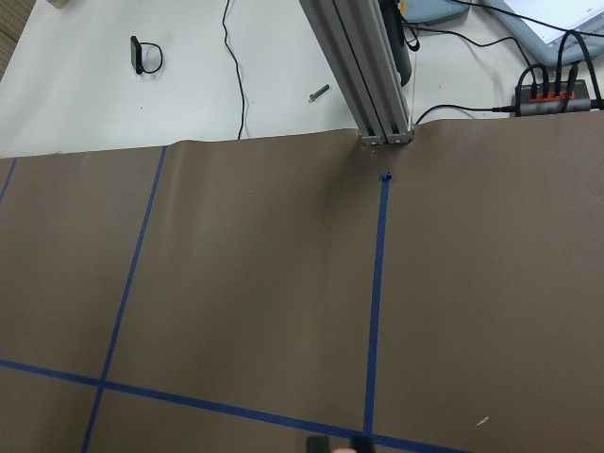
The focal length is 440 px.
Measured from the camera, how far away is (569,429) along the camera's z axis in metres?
0.422

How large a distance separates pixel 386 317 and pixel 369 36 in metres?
0.314

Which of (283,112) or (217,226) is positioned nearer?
(217,226)

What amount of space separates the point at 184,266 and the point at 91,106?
63.1cm

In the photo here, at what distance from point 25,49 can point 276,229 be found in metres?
1.142

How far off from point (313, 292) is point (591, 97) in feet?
1.580

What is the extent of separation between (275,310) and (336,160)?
9.00 inches

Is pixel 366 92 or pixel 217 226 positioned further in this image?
pixel 217 226

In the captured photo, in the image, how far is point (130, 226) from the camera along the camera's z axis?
73.5 cm

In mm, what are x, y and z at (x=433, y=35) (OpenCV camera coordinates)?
(229, -334, 767)

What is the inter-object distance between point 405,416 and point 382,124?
0.350 metres

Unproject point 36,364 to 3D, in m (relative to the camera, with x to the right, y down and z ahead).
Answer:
(-0.433, 0.227, 0.705)

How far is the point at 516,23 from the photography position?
68.1cm

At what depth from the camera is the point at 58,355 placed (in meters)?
0.695

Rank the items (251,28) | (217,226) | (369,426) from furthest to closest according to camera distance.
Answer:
1. (251,28)
2. (217,226)
3. (369,426)

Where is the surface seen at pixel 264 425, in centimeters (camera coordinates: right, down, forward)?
(-4.7, 24.5, 53.4)

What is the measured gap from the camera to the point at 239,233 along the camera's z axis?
64.8cm

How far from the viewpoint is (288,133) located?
31.93 inches

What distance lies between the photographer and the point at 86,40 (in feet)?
3.864

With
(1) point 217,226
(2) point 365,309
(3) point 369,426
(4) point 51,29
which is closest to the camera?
(3) point 369,426

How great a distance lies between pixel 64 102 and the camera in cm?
111.2

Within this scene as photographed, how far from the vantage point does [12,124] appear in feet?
3.823
